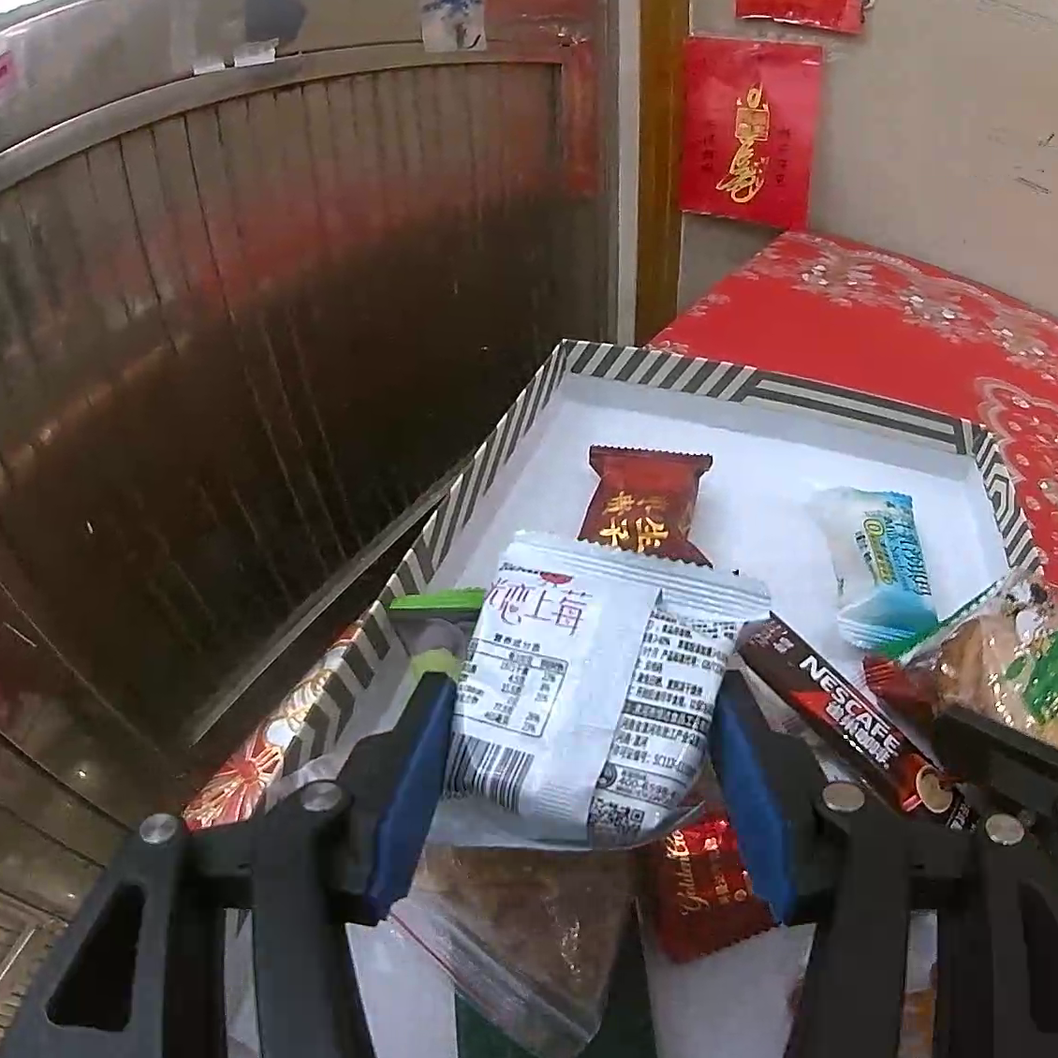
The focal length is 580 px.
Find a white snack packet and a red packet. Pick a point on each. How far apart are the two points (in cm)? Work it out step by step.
White snack packet: pixel (599, 653), depth ≈ 11.3 cm
Red packet: pixel (751, 92), depth ≈ 53.4 cm
Gap across the image ≈ 61.4 cm
Depth gap = 53.4 - 11.3 = 42.1 cm
Distance = √(gap across the image² + depth gap²) = √(61.4² + 42.1²) = 74.4 cm
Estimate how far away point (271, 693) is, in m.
0.435
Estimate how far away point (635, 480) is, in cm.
21.8
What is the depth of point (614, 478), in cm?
22.1
